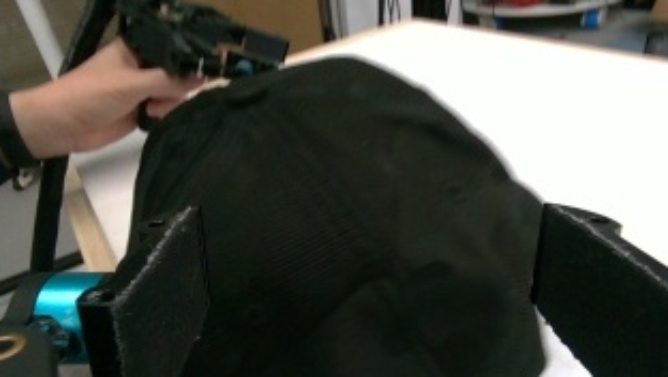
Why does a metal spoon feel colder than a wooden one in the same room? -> Metal conducts heat away from your skin faster than wood does.
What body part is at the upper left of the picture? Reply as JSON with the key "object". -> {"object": "hand"}
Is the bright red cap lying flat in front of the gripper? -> The cap in front of the gripper is black, not red.
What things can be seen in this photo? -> There is a black cap, a white table, a person's hand holding a black device, and black gripper jaws with a shiny blue part at the left.
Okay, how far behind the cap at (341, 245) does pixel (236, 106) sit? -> ~2.8 cm
